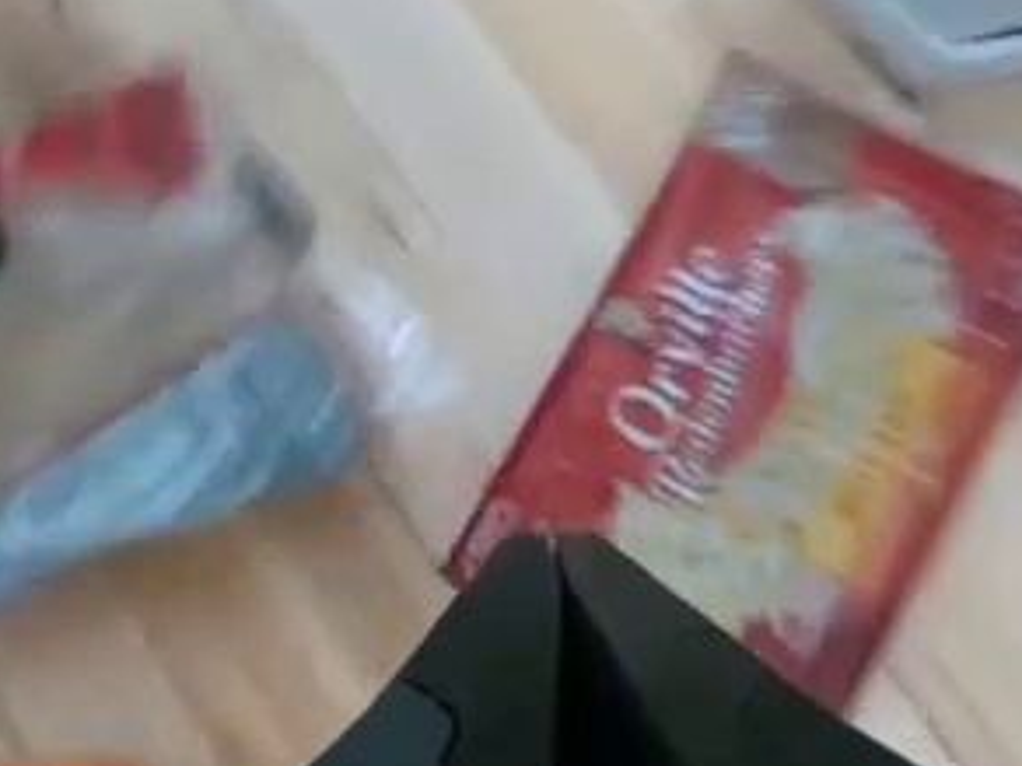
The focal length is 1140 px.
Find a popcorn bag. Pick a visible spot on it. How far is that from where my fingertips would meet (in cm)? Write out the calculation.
Where the fingertips would meet: pixel (548, 589), depth ≈ 10.9 cm
Popcorn bag: pixel (792, 365), depth ≈ 28.6 cm
Ahead = object depth - fingertip depth = 28.6 - 10.9 = 17.7 cm
Right of the fingertips ≈ 7.8 cm
Down from the fingertips ≈ -2.6 cm
Distance = sqrt(ahead^2 + right^2 + down^2) = sqrt(17.7^2 + 7.8^2 + (-2.6)^2) = 19.5 cm
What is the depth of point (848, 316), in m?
0.287
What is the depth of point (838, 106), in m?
0.296
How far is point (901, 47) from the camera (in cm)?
29.8
